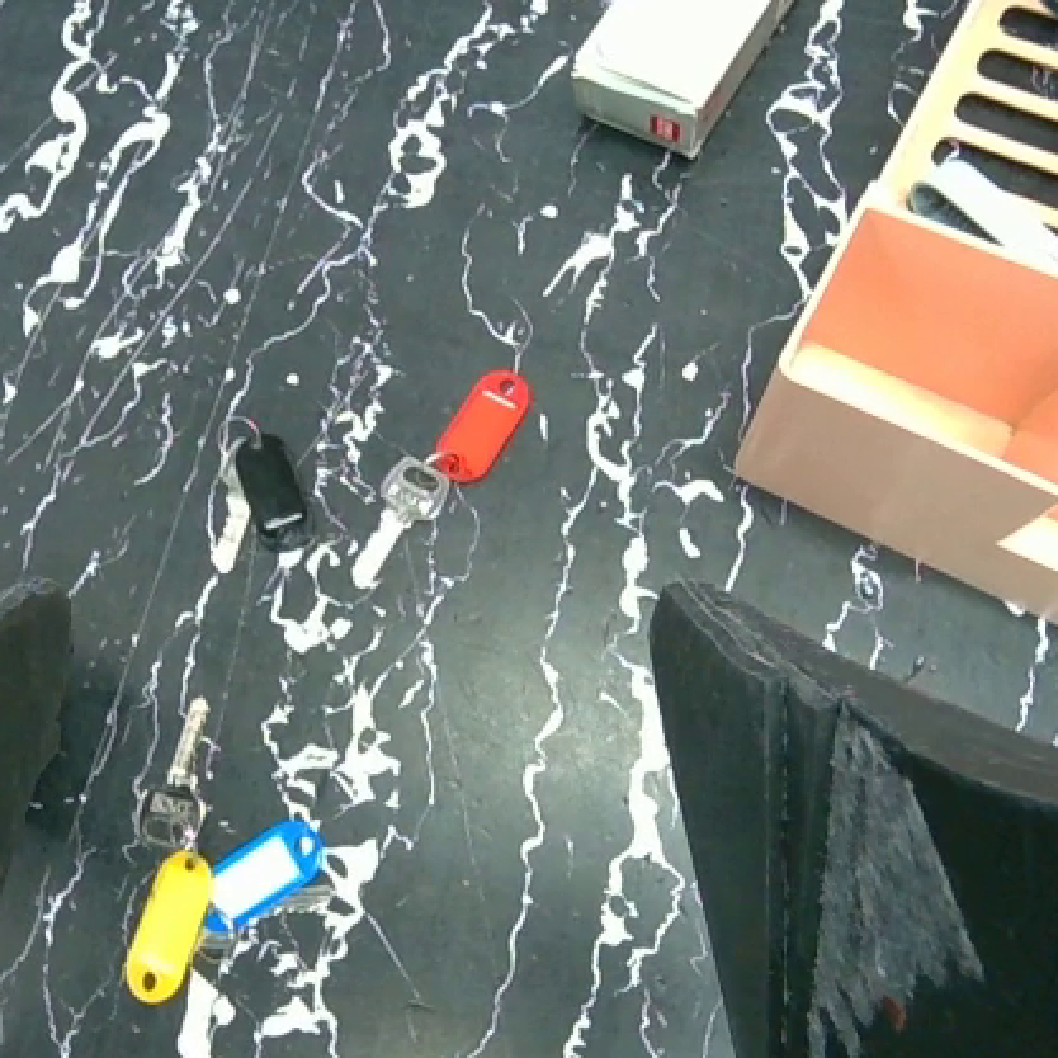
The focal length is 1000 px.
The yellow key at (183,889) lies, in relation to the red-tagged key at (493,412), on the left side of it in the image.
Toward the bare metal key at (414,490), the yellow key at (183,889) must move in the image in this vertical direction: up.
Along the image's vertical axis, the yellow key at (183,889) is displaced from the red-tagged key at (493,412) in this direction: down.
